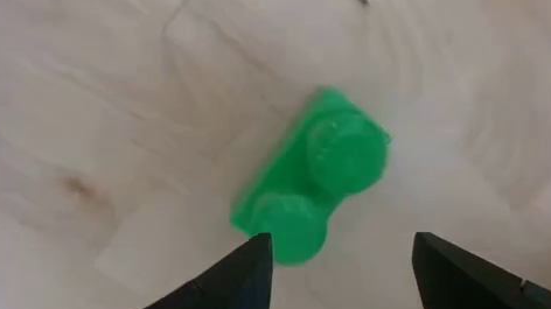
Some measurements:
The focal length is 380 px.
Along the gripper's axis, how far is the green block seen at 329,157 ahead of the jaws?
That'd be 1.1 in.
